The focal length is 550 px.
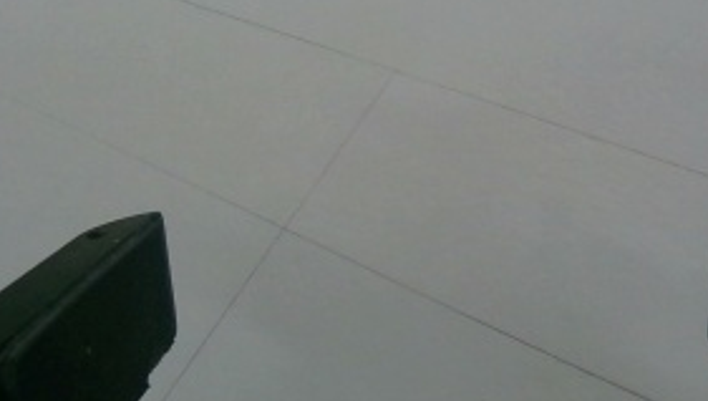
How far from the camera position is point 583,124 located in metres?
0.225

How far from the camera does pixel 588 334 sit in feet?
0.594

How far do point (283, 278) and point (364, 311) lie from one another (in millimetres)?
34

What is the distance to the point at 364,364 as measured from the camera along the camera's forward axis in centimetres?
18.8

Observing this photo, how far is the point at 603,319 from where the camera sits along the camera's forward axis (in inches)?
7.20

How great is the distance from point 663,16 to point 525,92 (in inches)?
3.26

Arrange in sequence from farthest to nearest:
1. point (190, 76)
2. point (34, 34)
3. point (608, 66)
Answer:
point (34, 34), point (190, 76), point (608, 66)

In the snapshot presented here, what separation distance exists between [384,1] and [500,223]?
0.460 ft

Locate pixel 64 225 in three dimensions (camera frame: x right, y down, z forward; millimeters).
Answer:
(-121, 11, 237)

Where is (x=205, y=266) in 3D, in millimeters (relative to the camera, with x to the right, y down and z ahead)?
(-57, 26, 218)

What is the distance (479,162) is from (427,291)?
0.198 ft

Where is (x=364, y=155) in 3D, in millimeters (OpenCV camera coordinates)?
(5, -19, 234)

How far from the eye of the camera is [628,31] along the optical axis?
0.817ft

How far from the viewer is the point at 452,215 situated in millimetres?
212

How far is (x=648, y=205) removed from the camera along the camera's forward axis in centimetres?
20.2

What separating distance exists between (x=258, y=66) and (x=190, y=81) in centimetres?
3.4

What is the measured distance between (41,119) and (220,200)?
10.9 cm

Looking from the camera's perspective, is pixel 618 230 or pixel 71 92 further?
pixel 71 92

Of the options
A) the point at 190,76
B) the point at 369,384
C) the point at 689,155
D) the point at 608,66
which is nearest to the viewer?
the point at 369,384

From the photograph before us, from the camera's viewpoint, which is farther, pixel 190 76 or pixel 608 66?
pixel 190 76

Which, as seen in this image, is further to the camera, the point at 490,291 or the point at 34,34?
the point at 34,34

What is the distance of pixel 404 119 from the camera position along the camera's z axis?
0.788ft

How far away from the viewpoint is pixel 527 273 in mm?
196
